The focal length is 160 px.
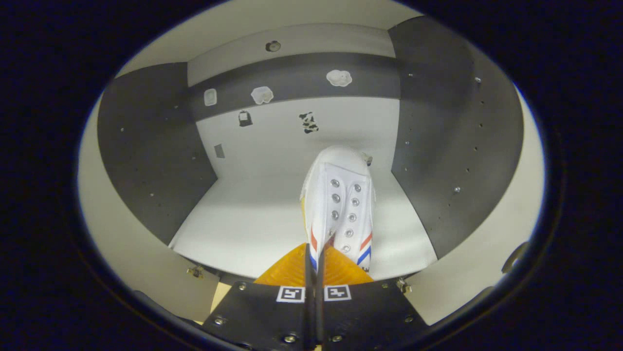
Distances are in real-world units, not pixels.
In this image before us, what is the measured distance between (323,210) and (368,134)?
28.1cm

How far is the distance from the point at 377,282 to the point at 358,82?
367 mm

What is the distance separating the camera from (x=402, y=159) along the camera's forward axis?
31.3cm

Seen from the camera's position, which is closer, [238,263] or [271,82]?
[238,263]

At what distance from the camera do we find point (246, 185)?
38.6 centimetres

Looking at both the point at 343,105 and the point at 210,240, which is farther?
the point at 343,105

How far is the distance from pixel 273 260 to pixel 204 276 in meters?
0.243

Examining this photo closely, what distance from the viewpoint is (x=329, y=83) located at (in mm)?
271

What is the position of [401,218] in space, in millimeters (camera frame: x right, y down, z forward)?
(168, 84, 253)

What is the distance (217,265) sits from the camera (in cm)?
18.8

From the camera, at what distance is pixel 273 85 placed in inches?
10.84

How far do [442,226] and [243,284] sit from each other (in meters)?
0.255

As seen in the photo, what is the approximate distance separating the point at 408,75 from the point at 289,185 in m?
0.391

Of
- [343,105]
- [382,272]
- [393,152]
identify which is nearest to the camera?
[382,272]

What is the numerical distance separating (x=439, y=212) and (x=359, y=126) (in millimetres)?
261

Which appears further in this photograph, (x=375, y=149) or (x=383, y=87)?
(x=375, y=149)

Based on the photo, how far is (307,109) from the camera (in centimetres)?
31.1

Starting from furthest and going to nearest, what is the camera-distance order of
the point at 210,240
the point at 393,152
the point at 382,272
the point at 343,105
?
the point at 393,152, the point at 343,105, the point at 210,240, the point at 382,272

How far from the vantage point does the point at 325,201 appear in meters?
0.135

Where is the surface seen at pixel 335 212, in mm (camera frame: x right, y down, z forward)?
(20, 34, 136)

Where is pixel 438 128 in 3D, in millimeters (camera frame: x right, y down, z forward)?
(190, -86, 169)

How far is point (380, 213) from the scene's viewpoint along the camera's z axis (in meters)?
0.273

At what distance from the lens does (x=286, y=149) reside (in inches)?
14.62
